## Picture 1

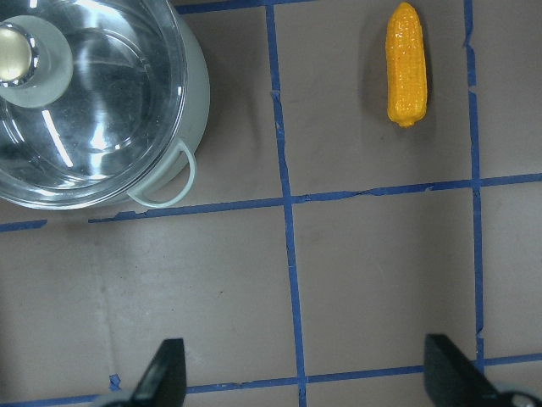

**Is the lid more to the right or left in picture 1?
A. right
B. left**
B. left

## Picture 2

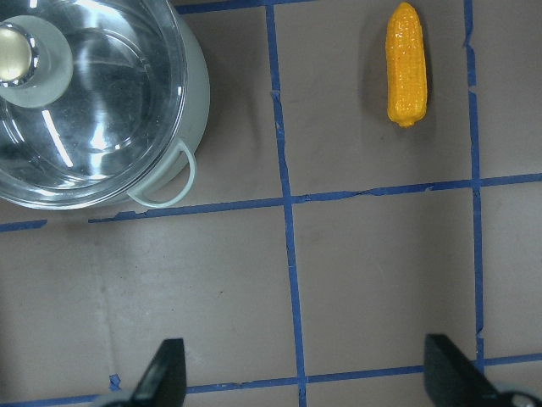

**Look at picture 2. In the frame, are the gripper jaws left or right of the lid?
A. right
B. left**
A. right

